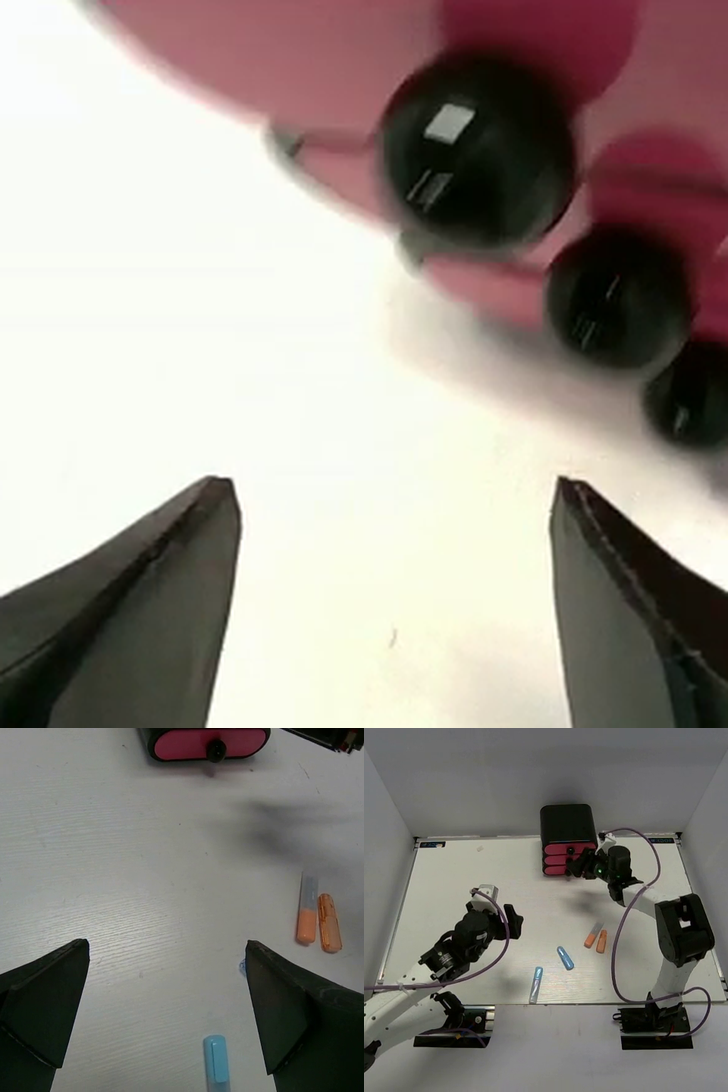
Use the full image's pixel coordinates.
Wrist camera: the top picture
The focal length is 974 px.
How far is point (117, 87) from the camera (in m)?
0.474
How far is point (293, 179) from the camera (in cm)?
38.8
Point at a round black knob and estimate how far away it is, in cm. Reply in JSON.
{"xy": [478, 147], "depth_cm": 13.2}
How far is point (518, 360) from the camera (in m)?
0.308
